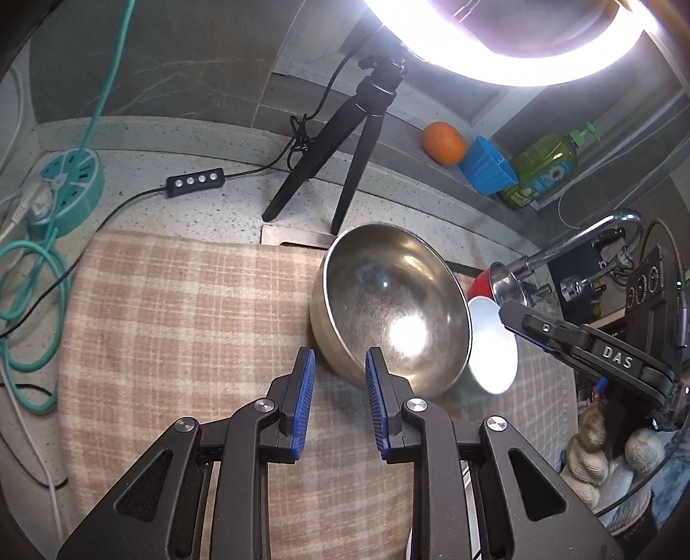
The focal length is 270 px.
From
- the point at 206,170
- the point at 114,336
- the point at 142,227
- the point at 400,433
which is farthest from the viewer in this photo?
the point at 206,170

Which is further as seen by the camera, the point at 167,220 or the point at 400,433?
the point at 167,220

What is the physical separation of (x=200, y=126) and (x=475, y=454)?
362mm

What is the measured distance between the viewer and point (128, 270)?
0.167m

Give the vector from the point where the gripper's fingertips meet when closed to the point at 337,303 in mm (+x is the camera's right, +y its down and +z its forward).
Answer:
(-2, -22, 72)

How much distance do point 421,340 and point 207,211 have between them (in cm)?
25.5

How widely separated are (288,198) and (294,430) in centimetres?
23.5

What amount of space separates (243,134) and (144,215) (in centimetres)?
14.7

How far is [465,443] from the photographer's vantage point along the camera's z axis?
0.061m

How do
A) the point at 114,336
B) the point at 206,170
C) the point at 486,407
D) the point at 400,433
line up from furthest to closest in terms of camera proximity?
the point at 486,407 → the point at 206,170 → the point at 114,336 → the point at 400,433

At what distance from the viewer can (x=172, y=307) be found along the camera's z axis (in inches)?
6.94

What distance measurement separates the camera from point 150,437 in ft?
0.425

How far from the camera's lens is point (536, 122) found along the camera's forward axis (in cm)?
36.4

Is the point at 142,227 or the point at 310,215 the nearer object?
the point at 142,227

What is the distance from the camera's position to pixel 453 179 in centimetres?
38.3

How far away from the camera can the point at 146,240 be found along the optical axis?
18.6cm

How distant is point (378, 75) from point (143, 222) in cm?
26.0

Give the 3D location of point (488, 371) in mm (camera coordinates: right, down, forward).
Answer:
(170, 97, 259)

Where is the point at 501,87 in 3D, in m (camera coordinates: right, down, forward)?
(0.300, -0.369, 0.318)

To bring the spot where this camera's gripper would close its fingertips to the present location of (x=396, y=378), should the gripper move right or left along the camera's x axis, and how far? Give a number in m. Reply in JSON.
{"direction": "right", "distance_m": 0.022}

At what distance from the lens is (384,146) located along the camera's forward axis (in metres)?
0.320

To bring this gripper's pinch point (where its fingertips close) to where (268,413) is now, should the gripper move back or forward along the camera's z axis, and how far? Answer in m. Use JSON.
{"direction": "back", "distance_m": 0.057}

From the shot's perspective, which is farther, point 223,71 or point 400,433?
point 223,71

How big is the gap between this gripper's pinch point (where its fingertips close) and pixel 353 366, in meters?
0.028

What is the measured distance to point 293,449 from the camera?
6.4cm

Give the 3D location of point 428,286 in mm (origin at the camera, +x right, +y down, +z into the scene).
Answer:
(84, 0, 244)

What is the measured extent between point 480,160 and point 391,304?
1.065 ft
